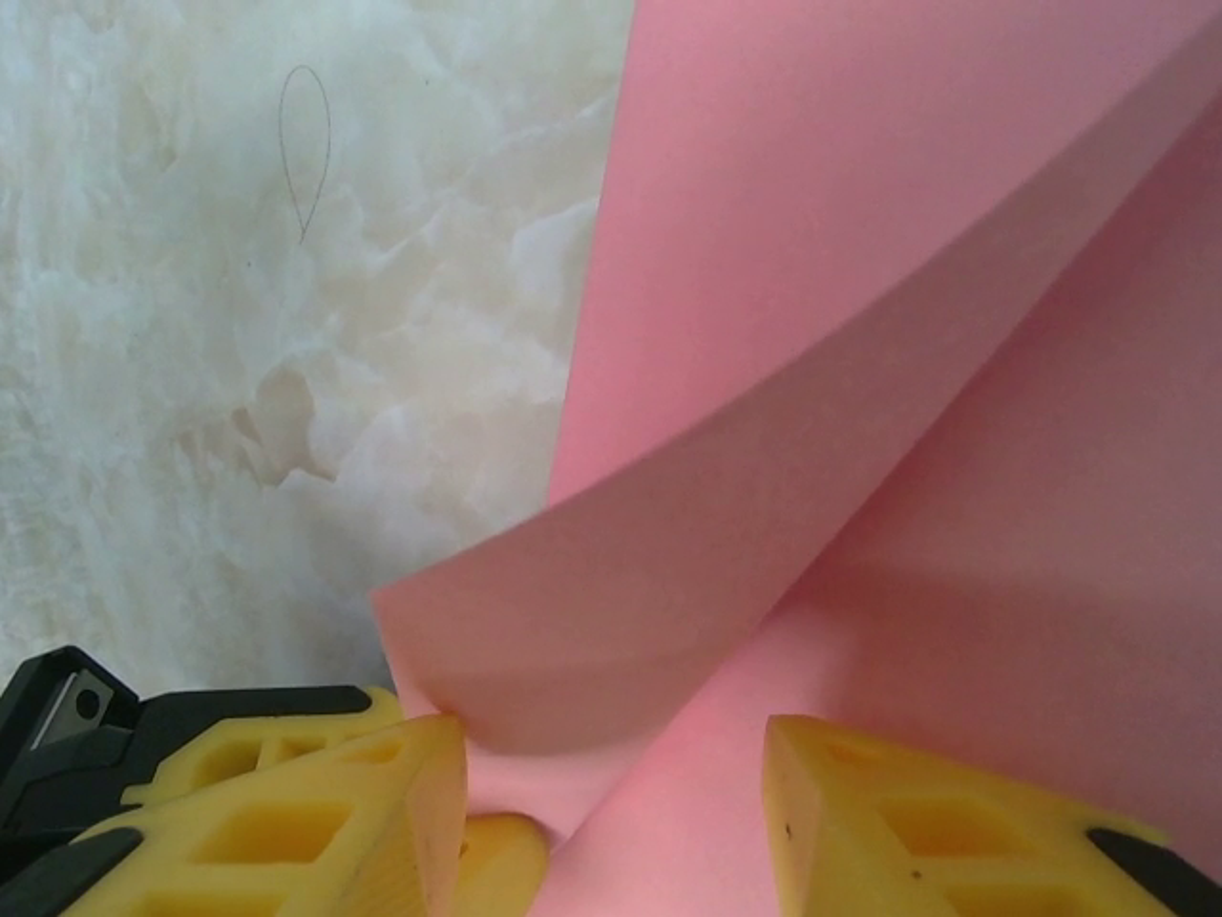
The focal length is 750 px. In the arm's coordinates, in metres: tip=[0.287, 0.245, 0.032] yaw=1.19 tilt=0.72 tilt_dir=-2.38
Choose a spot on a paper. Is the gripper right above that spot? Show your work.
Paper: pixel (854, 186)
Where the gripper would land: (703, 691)
Error right in the picture ~ 0.019 m
Error up in the picture ~ 0.068 m
Picture right, in the arm's axes = (cos(yaw), sin(yaw)) = (cos(1.19), sin(1.19)) = (0.372, 0.928)
Picture up, in the arm's axes = (-sin(yaw), cos(yaw)) = (-0.928, 0.372)
Move = error right * picture right + error up * picture up = 0.019 * (0.372, 0.928) + 0.068 * (-0.928, 0.372) = (-0.056, 0.043) m
Target = tip + move = (0.287, 0.245) + (-0.056, 0.043) = (0.231, 0.288) m
Distance to move = sqrt((-0.056)**2 + 0.043**2) = 0.071 m
Lined up (within 0.02 m)? 0.071 >= 0.02, so no
